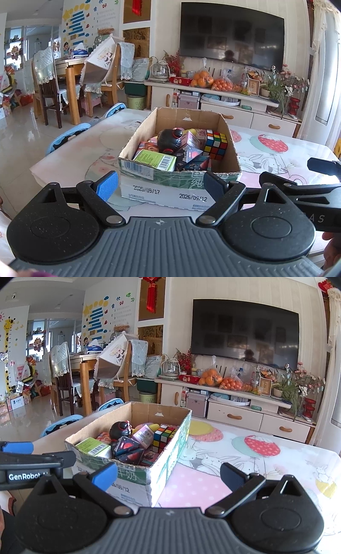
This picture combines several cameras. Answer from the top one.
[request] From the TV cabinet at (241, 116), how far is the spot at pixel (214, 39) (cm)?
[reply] Roughly 80.4 cm in a straight line.
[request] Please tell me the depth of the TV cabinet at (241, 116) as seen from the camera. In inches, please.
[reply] It's 51.0 in away.
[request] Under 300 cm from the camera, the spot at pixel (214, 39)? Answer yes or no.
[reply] Yes
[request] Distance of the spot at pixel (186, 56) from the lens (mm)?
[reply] About 1459 mm from the camera.
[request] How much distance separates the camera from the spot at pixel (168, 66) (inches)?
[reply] Depth: 62.3 in.
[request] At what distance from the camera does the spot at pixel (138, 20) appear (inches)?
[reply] Roughly 57.7 in from the viewpoint.
